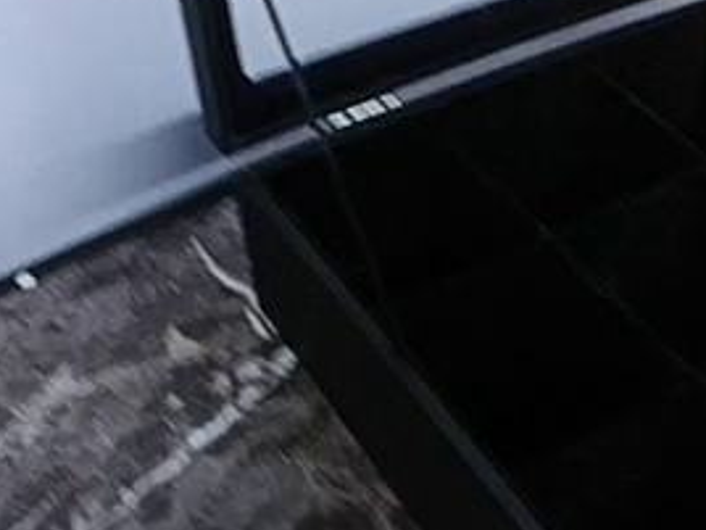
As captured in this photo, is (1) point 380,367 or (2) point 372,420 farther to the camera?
(2) point 372,420

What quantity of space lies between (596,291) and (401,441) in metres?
0.088

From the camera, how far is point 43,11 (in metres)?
0.356

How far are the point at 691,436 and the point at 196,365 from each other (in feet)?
0.651

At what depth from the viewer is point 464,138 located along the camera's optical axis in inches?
14.49

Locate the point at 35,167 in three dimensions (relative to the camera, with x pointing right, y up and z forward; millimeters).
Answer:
(-147, 47, 404)

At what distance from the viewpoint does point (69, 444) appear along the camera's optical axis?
346 mm

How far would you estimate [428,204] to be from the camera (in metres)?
0.364

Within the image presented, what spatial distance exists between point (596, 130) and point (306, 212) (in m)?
0.141

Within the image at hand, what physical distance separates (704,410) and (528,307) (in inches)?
2.93

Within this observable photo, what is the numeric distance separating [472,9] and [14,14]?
8.35 inches

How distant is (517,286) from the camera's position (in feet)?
1.060

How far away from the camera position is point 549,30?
0.397 metres

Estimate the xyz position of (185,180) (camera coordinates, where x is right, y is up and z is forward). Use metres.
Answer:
(-0.084, 0.043, 0.451)

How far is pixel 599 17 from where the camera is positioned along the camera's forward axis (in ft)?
1.351

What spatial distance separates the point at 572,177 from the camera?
1.275ft

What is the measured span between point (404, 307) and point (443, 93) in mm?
102

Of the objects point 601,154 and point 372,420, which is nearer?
point 372,420

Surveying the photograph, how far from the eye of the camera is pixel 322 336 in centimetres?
32.2

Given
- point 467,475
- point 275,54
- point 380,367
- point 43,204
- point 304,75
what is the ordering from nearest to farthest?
point 467,475, point 380,367, point 275,54, point 304,75, point 43,204

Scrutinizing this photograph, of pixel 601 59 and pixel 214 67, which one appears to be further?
pixel 601 59

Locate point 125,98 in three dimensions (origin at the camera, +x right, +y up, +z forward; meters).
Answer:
(-0.105, 0.077, 0.405)

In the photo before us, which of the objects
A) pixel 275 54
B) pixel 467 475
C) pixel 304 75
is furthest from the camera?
pixel 304 75
